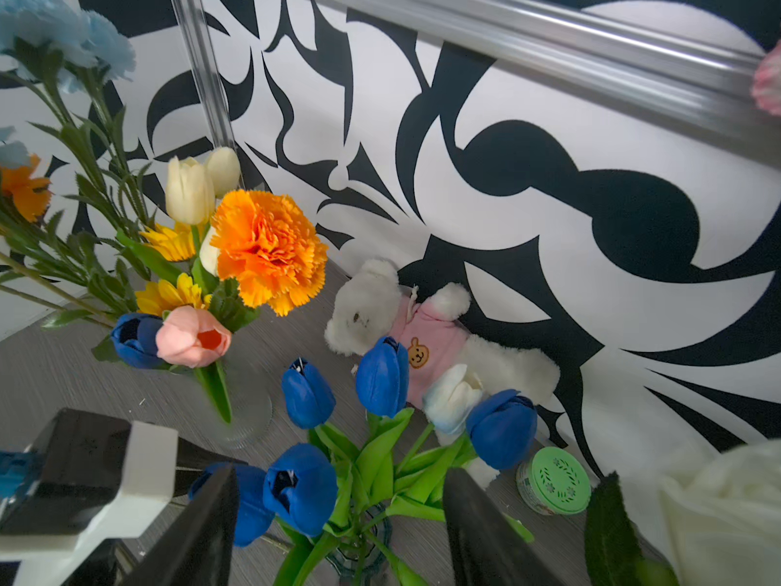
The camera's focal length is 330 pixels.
1. gap between jaw tips and the thin green stem at pixel (13, 265)?
25.3 centimeters
